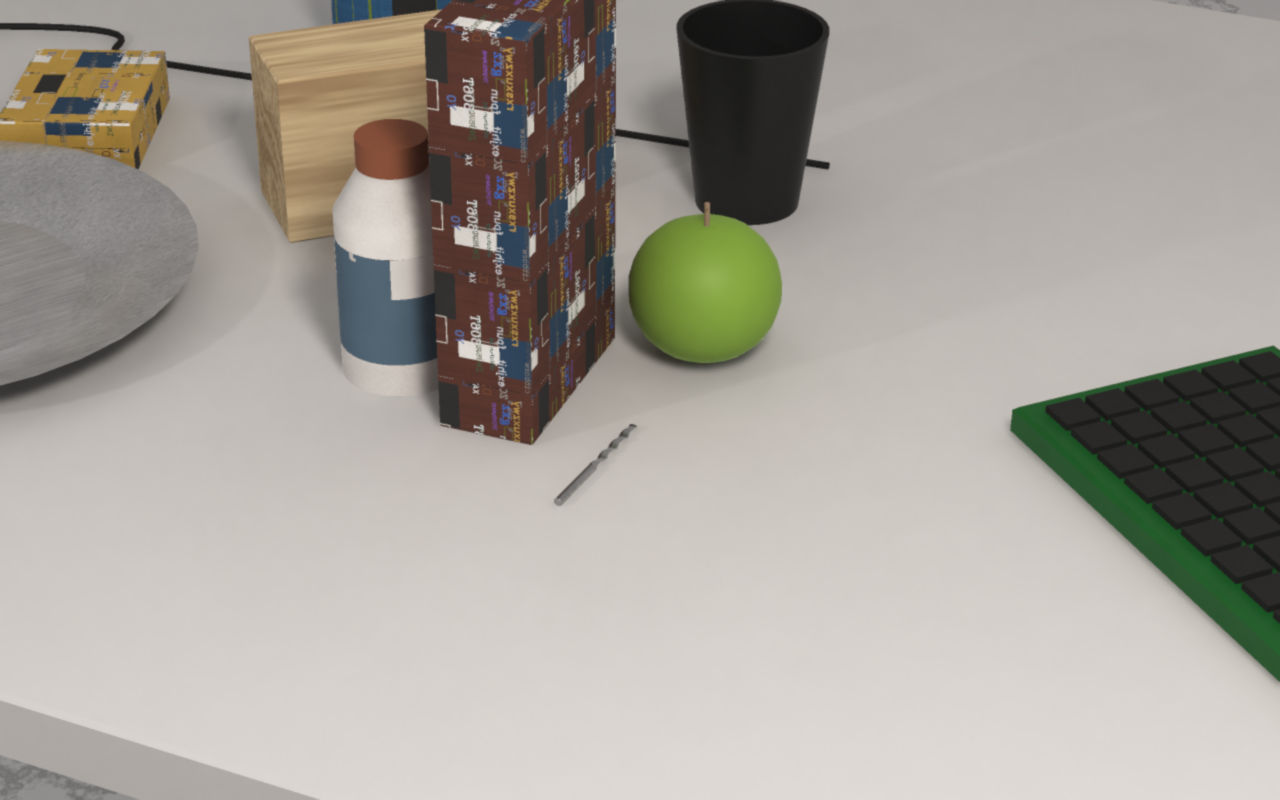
Q: Depth comparison between the box at pixel column 89, row 102 and the bottle at pixel column 387, row 262: which is farther?
Options: the box | the bottle
A: the box
Q: How distant is the box at pixel column 89, row 102 from the bottle at pixel column 387, row 262?
Options: 133 millimeters | 287 millimeters
A: 287 millimeters
Q: Please compute the straight-line distance between point column 67, row 238 and the cup at pixel column 750, row 103.
Options: 322 millimeters | 494 millimeters
A: 322 millimeters
Q: Give an estimate of the distance between point column 1270, row 614 and point column 621, row 201.
Options: 124 millimeters | 422 millimeters | 228 millimeters | 778 millimeters
A: 422 millimeters
Q: Do you think point column 522, row 158 or the cup at pixel column 750, row 103 is closer to the camera?
Options: point column 522, row 158 | the cup at pixel column 750, row 103
A: point column 522, row 158
Q: please estimate depth for point column 67, row 238
Options: 516 millimeters | 1135 millimeters | 107 millimeters | 235 millimeters
A: 1135 millimeters
Q: In terms of depth, which comes first from the camera: point column 32, row 469 or point column 621, row 201?
Options: point column 32, row 469 | point column 621, row 201
A: point column 32, row 469
Q: how far point column 32, row 469 from point column 605, row 216
Options: 255 millimeters | 408 millimeters
A: 255 millimeters
